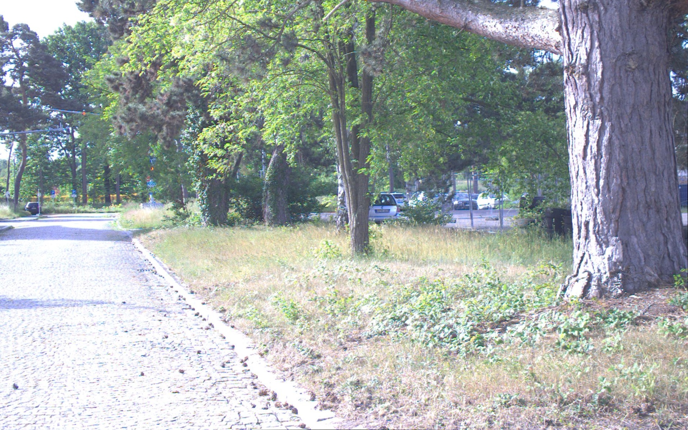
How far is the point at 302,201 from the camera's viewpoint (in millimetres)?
49030

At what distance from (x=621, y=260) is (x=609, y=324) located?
2.94ft

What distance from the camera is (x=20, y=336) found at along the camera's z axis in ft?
44.3

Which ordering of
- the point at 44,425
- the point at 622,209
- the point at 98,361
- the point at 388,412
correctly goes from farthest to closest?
the point at 98,361, the point at 622,209, the point at 44,425, the point at 388,412

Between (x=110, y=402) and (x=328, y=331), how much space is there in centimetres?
301

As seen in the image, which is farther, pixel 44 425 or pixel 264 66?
pixel 264 66

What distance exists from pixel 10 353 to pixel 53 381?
6.53 ft

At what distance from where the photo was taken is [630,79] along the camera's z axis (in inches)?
406

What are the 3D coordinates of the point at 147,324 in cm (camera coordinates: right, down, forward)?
(-235, 137, 1485)

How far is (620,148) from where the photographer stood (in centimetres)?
1032

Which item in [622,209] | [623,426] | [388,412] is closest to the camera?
[623,426]

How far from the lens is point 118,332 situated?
46.3 feet

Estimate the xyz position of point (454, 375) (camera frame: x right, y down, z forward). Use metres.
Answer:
(0.76, 1.11, 8.32)

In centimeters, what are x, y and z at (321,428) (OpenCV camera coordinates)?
(-13, 139, 785)

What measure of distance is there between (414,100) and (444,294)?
1121cm

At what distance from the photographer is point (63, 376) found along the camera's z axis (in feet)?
34.5

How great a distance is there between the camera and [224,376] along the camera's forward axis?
1053 centimetres

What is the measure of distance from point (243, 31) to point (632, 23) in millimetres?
11196

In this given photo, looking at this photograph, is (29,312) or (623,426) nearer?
(623,426)

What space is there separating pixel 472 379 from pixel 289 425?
132 cm

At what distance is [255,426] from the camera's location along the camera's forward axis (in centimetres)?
803

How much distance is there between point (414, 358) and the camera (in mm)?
9015

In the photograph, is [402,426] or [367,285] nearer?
[402,426]
